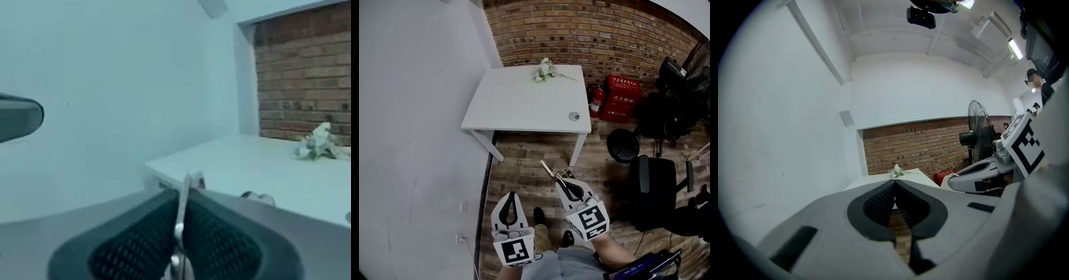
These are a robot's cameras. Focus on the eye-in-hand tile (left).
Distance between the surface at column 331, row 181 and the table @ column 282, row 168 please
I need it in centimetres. roughly 17 cm
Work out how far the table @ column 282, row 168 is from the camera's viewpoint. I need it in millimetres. About 689 mm.
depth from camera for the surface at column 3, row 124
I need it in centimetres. Approximately 12 cm.
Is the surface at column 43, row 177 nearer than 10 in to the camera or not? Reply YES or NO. NO.
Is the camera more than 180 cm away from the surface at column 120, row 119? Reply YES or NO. NO.
